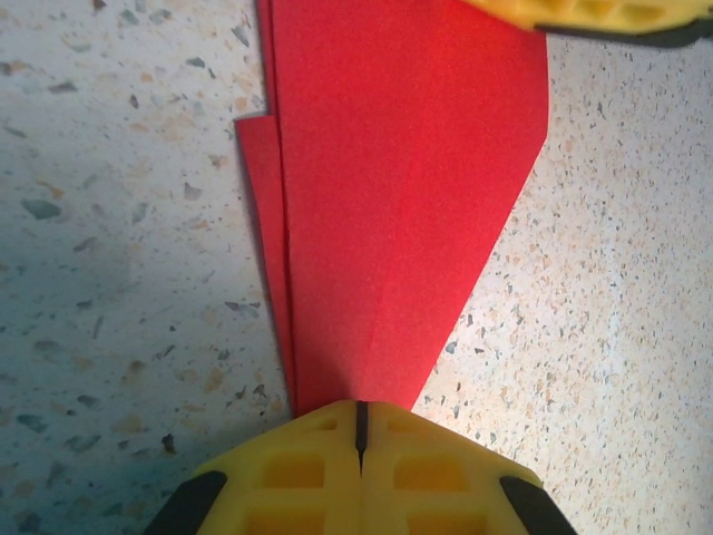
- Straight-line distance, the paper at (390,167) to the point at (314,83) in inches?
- It's about 0.9 in.
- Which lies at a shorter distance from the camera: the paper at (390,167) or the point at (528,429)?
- The paper at (390,167) is nearer.
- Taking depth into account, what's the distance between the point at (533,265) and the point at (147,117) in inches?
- I'd say 4.5 in.
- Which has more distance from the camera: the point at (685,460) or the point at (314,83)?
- The farther one is the point at (685,460).
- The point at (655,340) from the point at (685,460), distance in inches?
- It's about 3.6 in.
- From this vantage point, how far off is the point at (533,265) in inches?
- The camera is 5.4 in from the point at (533,265).
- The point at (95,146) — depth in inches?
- 2.6 in.
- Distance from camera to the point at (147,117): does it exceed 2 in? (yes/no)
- Yes
